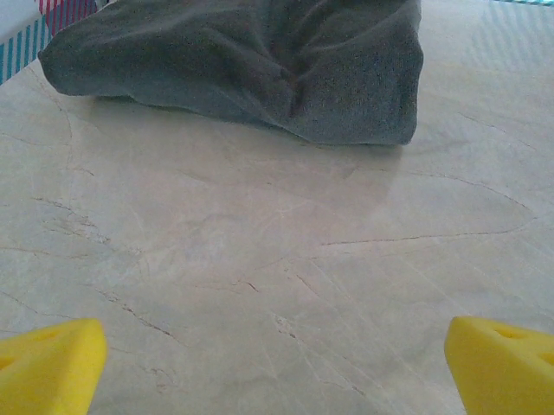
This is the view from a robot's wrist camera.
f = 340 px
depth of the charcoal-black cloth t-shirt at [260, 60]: 18.9 centimeters
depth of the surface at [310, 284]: 15.5 centimeters
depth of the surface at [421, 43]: 29.2 centimeters
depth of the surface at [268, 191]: 18.8 centimeters
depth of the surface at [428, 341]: 14.0 centimeters
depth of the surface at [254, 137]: 21.5 centimeters
